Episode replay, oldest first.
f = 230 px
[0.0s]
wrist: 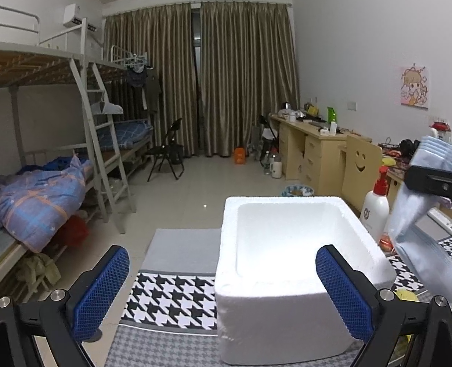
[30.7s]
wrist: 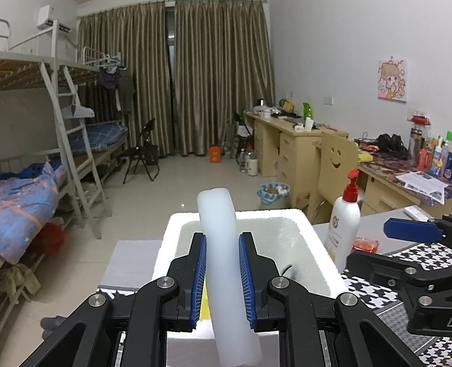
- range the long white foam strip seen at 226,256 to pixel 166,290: 0.05 m
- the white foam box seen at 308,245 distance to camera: 0.23 m
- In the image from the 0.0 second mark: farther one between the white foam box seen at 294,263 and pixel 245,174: pixel 245,174
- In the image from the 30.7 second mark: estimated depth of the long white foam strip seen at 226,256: 0.12 m
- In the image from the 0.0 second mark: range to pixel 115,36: 3.01 m
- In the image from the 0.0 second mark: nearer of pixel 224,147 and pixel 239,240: pixel 239,240
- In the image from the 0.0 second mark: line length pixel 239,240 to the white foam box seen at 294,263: 0.11 m
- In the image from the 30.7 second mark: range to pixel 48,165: 1.16 m
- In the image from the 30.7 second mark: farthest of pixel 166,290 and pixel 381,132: pixel 381,132
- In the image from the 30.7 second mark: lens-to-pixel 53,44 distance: 1.13 m
